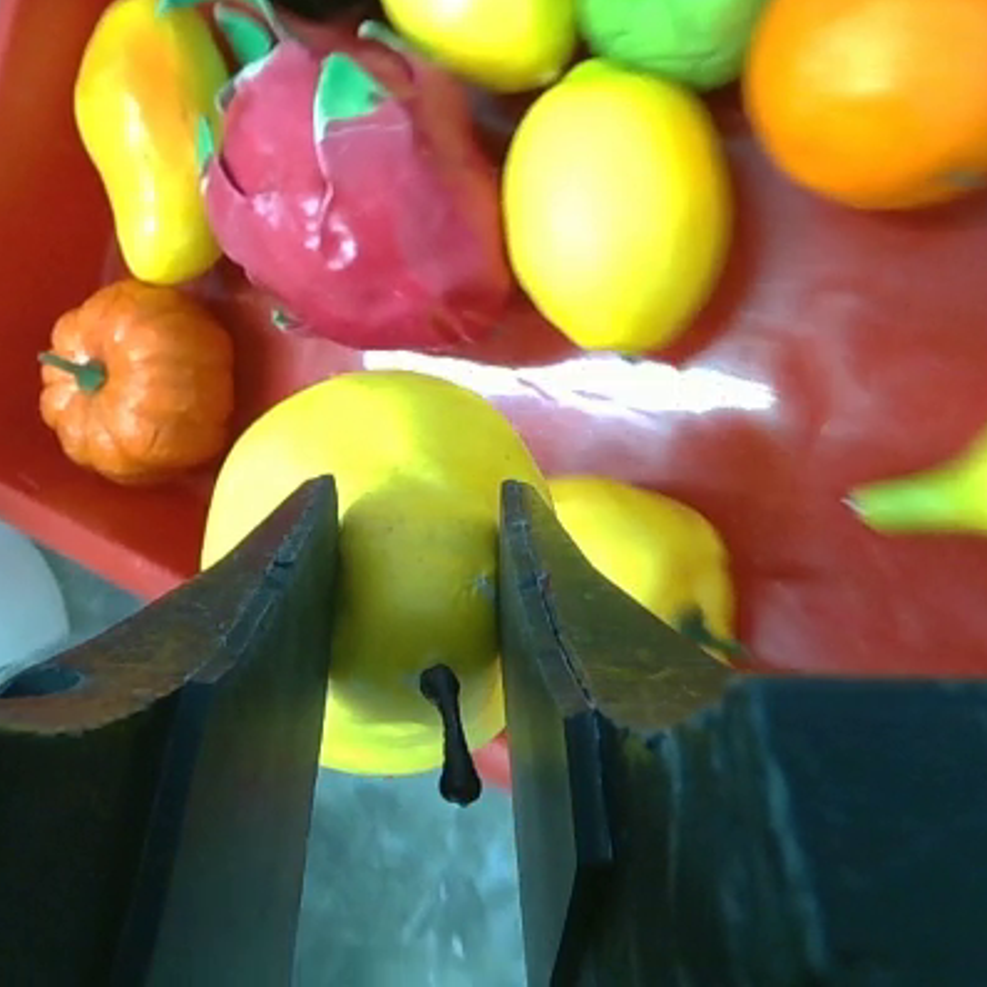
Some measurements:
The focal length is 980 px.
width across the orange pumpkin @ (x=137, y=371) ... 3 inches
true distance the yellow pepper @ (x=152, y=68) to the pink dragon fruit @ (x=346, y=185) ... 6 inches
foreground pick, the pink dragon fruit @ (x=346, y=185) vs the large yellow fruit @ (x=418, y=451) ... The large yellow fruit
